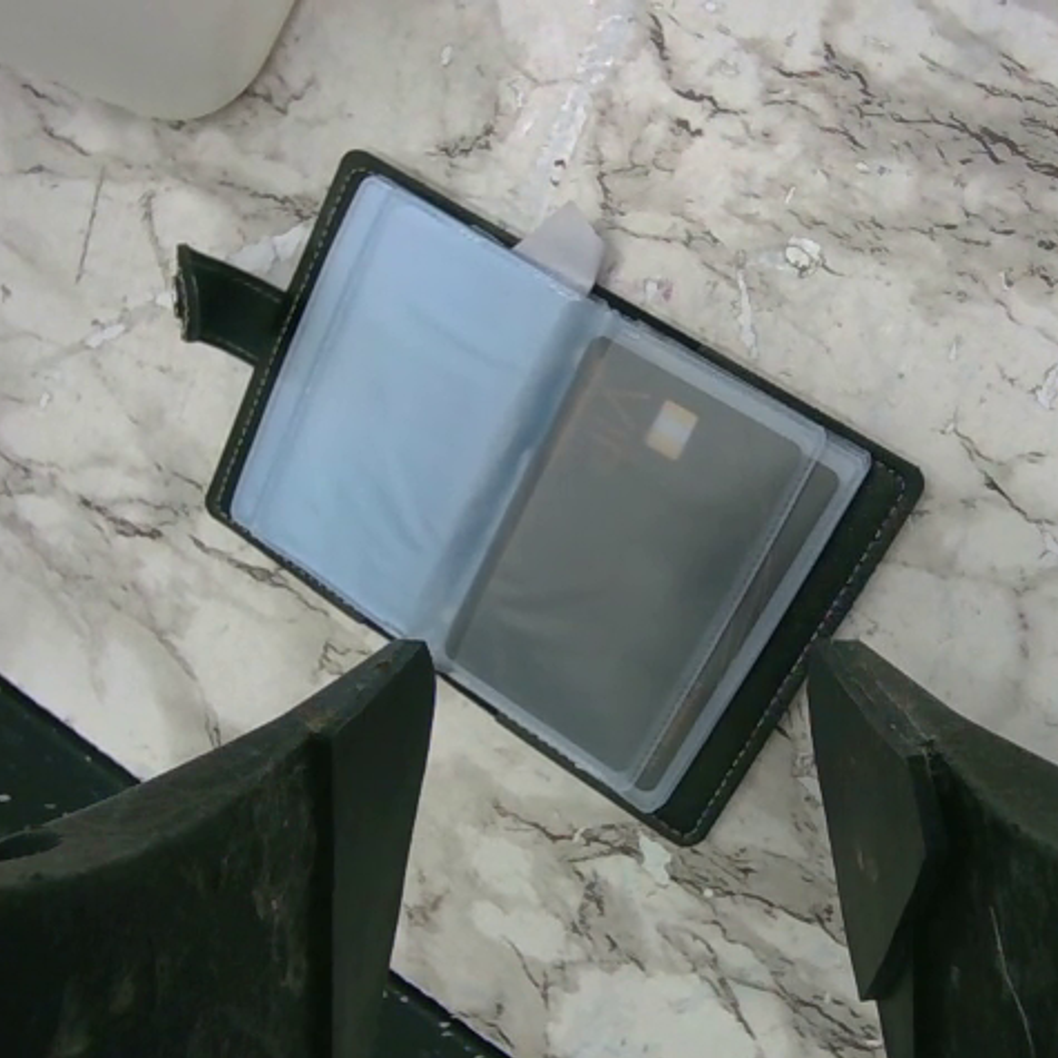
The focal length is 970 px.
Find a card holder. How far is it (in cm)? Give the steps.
Pixel: (531, 479)
Edges: (387, 632), (600, 293)
Apparent size = √((600 − 387)² + (632 − 293)²) = 400 px
Physical size ≈ 9.7 cm
Depth = focal length × physical size ÷ apparent size = 970 × 9.7 ÷ 400 = 23.5 cm
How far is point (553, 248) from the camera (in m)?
0.218
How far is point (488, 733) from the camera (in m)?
0.245
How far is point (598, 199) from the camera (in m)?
0.220
